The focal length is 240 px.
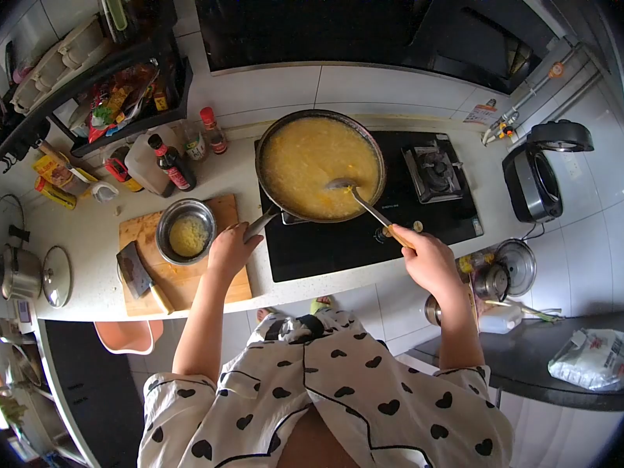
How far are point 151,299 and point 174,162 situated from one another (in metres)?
0.37

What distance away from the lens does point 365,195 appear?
55.5 cm

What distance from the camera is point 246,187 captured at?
673 mm

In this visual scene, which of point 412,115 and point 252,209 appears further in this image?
point 412,115

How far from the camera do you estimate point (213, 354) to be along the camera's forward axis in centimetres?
32.4

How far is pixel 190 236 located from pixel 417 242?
560 mm

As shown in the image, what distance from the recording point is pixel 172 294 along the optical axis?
1.832ft

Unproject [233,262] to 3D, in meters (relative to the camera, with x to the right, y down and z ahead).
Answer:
(-0.130, 0.048, 0.381)

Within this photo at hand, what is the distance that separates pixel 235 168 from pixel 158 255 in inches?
13.79

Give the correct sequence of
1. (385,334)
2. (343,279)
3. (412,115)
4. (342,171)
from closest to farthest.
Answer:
(342,171)
(343,279)
(412,115)
(385,334)

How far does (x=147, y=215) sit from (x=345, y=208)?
0.57 m

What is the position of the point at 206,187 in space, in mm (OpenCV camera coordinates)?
(-317, -139, 660)

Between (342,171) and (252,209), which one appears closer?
(342,171)

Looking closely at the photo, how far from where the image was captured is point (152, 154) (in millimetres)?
472

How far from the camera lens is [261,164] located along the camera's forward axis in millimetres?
534

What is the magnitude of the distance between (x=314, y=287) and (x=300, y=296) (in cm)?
4.8

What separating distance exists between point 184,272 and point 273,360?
39.8cm

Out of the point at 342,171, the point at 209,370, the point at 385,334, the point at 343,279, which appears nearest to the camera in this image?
the point at 209,370

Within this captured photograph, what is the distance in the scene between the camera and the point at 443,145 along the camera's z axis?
2.531 ft

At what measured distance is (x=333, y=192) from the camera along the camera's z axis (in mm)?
538

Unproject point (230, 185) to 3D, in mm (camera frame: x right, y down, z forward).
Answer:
(-242, -145, 673)

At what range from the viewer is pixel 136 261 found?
0.56 meters
